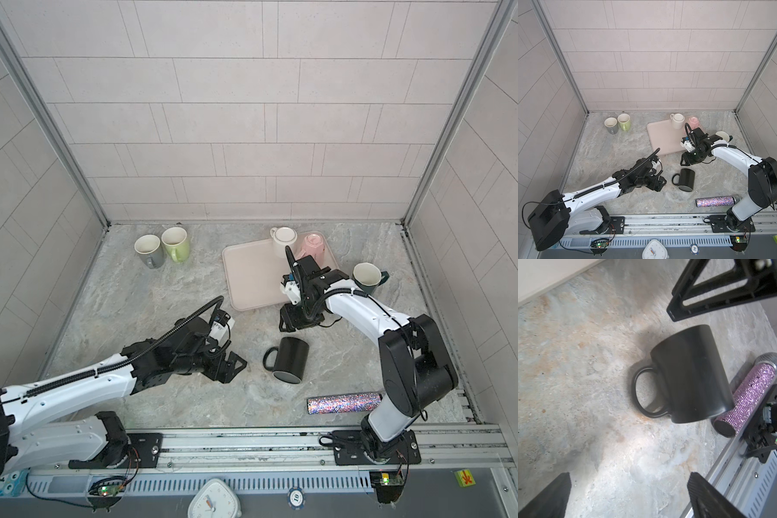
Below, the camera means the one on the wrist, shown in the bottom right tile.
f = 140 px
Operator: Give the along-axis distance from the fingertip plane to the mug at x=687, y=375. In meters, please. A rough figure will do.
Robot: 0.10
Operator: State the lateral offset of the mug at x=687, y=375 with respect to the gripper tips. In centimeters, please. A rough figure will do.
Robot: right 7
